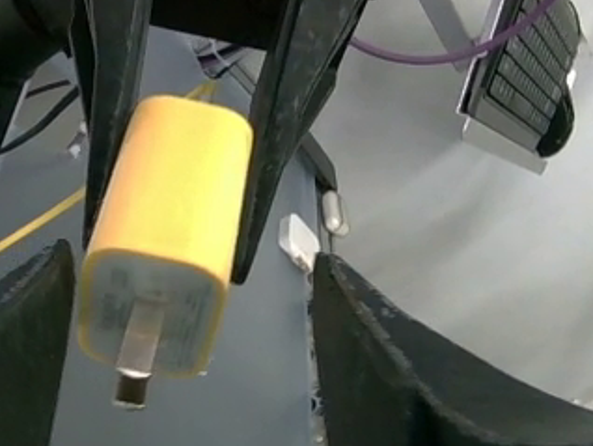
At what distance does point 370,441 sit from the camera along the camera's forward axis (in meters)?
0.094

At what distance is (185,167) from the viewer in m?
0.142

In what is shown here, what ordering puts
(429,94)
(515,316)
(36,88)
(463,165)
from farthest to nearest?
(515,316)
(463,165)
(429,94)
(36,88)

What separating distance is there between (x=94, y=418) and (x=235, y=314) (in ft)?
0.766

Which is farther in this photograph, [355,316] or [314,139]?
[314,139]

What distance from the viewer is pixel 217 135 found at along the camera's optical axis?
0.149 metres

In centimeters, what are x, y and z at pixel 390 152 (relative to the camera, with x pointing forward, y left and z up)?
(112.6, -14.1, 10.9)

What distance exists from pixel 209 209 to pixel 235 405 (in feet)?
1.808

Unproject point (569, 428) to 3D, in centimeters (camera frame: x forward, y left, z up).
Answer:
(6.9, -2.4, -1.8)

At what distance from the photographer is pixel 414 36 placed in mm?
971

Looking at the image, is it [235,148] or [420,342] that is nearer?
[420,342]

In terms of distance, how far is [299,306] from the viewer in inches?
33.34

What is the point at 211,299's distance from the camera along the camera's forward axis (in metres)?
0.131

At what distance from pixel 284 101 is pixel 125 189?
0.040 m

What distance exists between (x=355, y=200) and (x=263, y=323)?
46.2cm

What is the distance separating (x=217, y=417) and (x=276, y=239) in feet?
0.901

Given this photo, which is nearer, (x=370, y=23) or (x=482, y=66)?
(x=482, y=66)

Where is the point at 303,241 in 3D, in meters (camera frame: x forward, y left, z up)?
(0.890, -0.006, -0.021)

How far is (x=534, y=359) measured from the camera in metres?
1.422

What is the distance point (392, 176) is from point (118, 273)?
1.047 m

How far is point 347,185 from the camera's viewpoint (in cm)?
116.5

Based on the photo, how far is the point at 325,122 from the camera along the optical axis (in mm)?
1094

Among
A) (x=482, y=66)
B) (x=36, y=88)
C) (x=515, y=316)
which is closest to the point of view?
(x=36, y=88)
